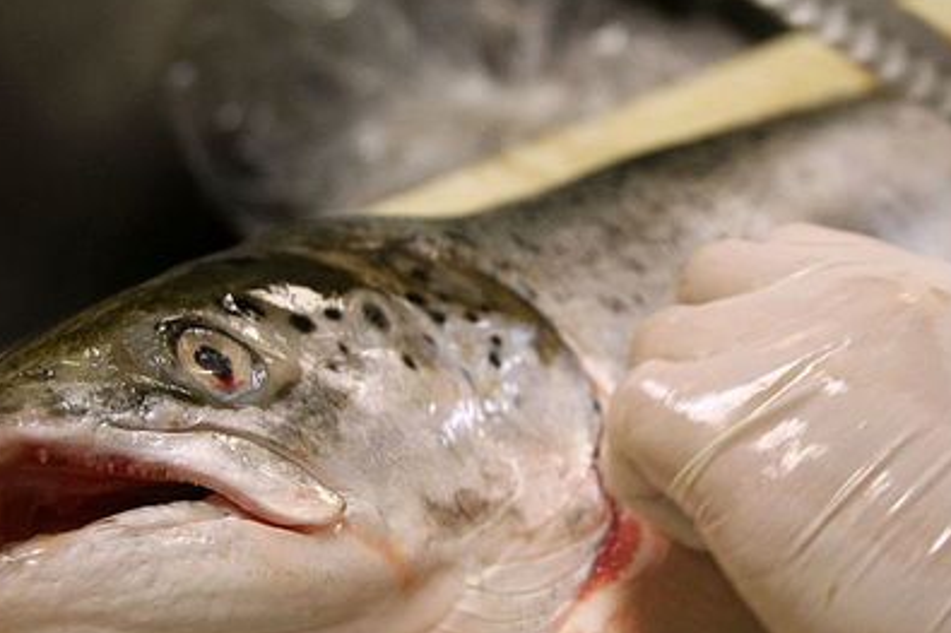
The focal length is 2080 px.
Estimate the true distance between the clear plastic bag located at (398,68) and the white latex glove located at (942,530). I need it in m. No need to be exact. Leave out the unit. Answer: 0.43
